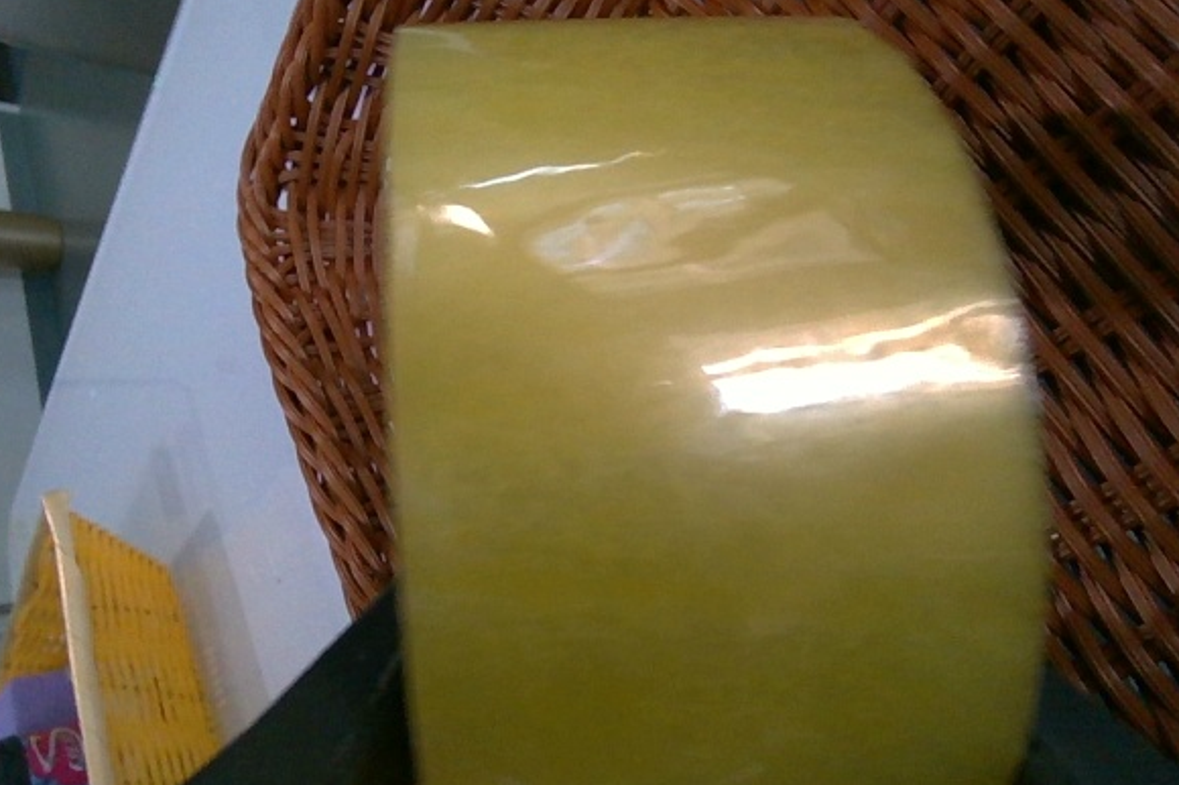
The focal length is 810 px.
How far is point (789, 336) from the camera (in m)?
0.07
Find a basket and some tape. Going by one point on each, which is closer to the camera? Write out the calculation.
Basket: at (1066, 11), depth ≈ 12.6 cm
Tape: at (722, 495), depth ≈ 6.3 cm
Depths: 6.3 < 12.6
Closer to the camera: tape
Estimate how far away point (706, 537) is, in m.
0.06
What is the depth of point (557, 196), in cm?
6.8
